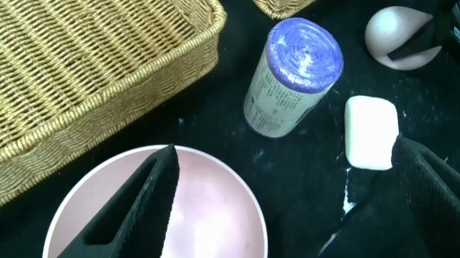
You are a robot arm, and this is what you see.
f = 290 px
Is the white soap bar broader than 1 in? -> Yes
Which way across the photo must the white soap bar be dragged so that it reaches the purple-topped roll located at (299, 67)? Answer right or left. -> Left
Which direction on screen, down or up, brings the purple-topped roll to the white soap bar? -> Down
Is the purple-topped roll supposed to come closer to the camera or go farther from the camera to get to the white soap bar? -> Farther
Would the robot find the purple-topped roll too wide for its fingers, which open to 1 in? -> Yes
